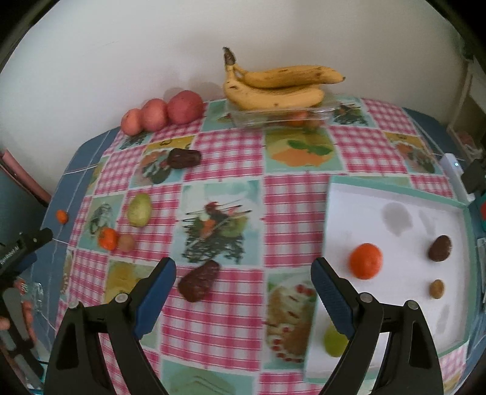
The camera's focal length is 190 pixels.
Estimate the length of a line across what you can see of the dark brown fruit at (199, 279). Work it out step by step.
True span: about 3.2 cm
Edge pixels: (191, 269), (210, 292)
Apparent span = sqrt((210 - 191)^2 + (292 - 269)^2) = 30 px
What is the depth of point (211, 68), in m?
0.332
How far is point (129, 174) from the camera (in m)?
0.319
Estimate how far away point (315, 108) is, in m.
0.238
